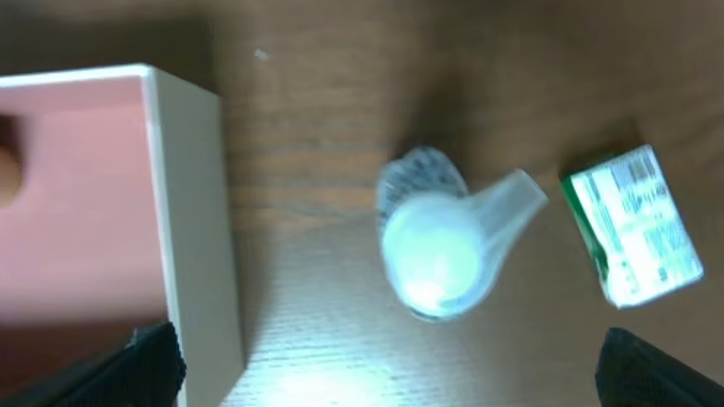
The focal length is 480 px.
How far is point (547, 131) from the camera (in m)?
0.313
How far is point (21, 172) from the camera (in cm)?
32.1
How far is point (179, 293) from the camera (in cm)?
23.6
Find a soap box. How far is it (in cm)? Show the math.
Pixel: (629, 221)
Opposite edges: (606, 162), (659, 295)
Size in the image = sqrt((659 - 606)**2 + (295 - 162)**2) = 143 px
True size ~ 8.6 cm
Distance from the camera = focal length * true size / size in the image = 480 * 8.6 / 143 = 28.9 cm
